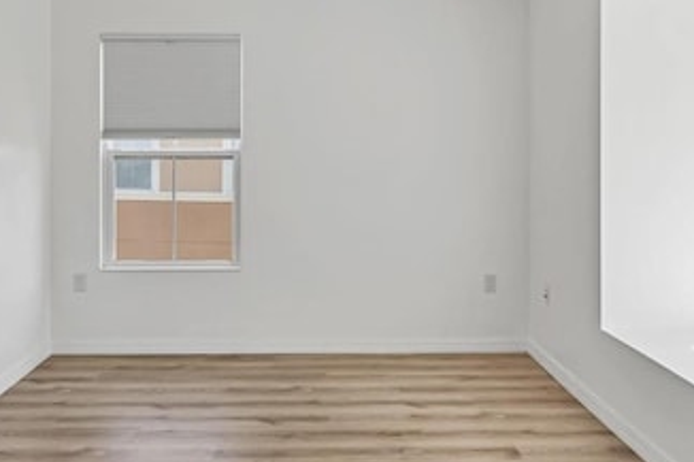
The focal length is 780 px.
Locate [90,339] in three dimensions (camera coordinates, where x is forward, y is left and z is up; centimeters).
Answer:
(514, 168, -70)

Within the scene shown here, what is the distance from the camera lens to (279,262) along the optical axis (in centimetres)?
516

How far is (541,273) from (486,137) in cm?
95

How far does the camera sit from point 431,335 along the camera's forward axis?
5.28m

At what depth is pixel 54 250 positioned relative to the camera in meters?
5.05

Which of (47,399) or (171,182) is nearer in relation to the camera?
(47,399)

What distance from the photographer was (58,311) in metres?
5.11

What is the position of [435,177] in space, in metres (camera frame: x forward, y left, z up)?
(5.17, -0.58, 0.36)

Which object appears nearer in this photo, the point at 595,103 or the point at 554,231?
the point at 595,103

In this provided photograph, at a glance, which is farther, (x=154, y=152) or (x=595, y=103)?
(x=154, y=152)

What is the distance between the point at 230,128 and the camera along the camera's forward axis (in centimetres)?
507

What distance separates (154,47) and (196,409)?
7.74ft

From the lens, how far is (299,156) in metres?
5.08

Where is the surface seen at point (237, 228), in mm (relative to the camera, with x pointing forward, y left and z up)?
(5143, 728, 22)

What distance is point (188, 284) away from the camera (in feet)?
16.9

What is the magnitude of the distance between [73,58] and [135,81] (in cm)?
42

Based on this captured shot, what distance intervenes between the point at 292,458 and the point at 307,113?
2371 mm

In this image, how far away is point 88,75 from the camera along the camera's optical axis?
16.2 ft

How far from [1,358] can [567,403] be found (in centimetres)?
308

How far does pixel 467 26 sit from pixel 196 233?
227cm

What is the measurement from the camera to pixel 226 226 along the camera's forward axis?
207 inches
